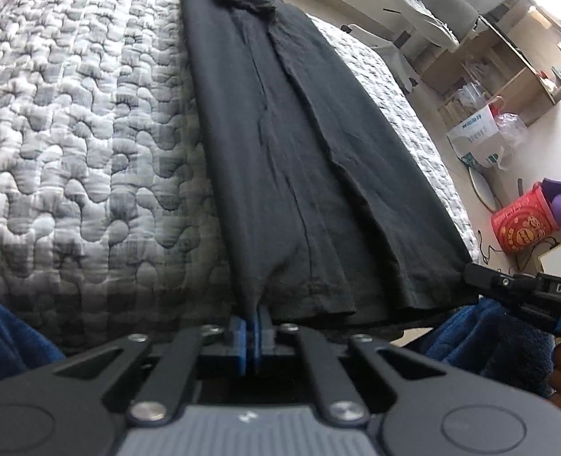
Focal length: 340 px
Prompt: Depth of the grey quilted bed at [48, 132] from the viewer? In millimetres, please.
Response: 188 millimetres.

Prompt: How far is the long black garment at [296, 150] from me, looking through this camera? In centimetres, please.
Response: 28.3 centimetres.

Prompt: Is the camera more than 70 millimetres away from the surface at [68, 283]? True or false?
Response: True.

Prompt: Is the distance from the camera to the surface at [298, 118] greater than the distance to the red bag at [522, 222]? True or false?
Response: False.

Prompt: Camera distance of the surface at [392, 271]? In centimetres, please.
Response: 24.1 centimetres.

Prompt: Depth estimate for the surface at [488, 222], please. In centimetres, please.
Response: 163.9 centimetres.

